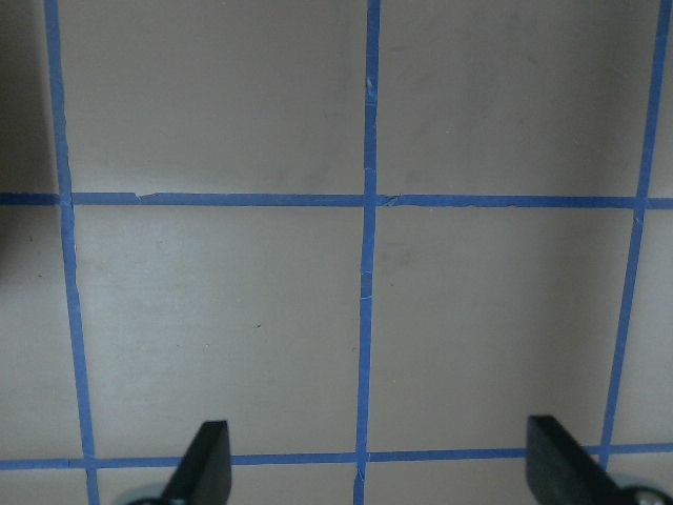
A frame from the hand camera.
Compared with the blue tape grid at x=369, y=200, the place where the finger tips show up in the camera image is lower.
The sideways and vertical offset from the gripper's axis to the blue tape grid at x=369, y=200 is 0.014 m to the right and 0.073 m up.
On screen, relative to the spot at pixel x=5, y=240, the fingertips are lower.
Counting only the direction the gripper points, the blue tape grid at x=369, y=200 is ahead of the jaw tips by 0.270 m.
